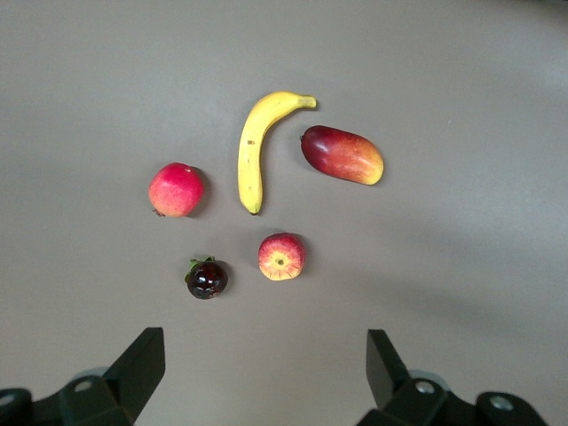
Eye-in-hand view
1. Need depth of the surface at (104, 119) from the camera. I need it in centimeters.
Around 54.8 cm.
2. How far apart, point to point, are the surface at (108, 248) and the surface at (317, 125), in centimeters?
approx 40.0 cm
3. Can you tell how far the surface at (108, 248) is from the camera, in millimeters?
Somewhere near 578 mm.
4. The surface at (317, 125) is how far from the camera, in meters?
It's 0.487 m away.
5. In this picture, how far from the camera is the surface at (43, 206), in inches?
Roughly 22.9 in from the viewpoint.
